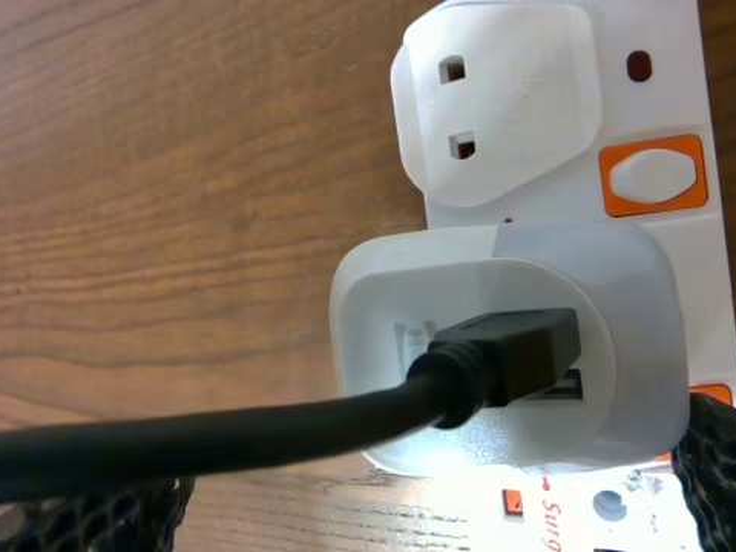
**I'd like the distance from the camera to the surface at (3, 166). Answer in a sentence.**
Along the camera's viewing axis, the surface at (3, 166) is 10.2 in out.

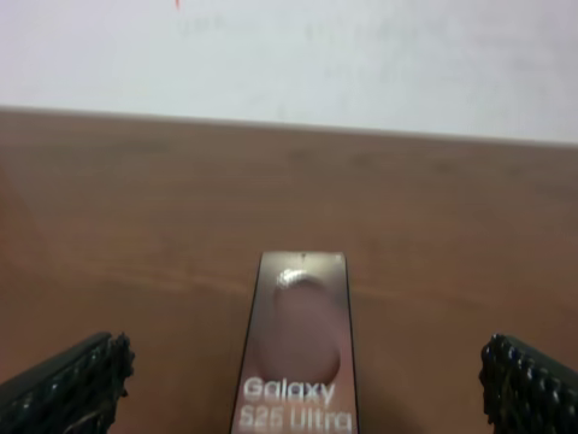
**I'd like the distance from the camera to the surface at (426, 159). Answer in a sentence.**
Along the camera's viewing axis, the surface at (426, 159) is 20.8 in out.

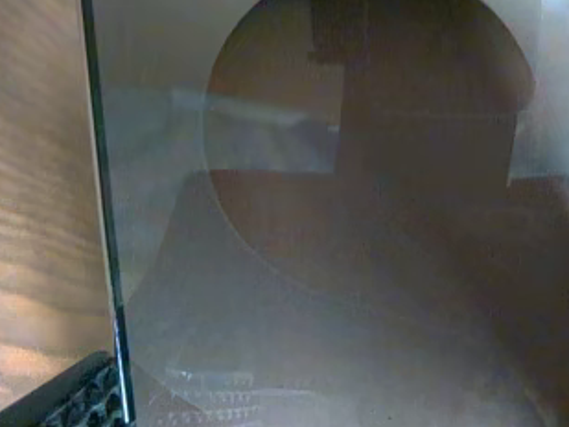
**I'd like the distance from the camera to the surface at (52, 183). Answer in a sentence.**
Along the camera's viewing axis, the surface at (52, 183) is 13.0 in out.

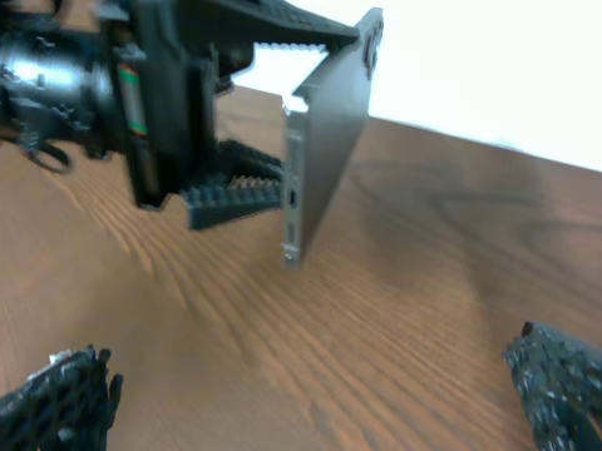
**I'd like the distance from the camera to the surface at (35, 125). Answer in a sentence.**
Along the camera's viewing axis, the surface at (35, 125) is 7.1 in out.

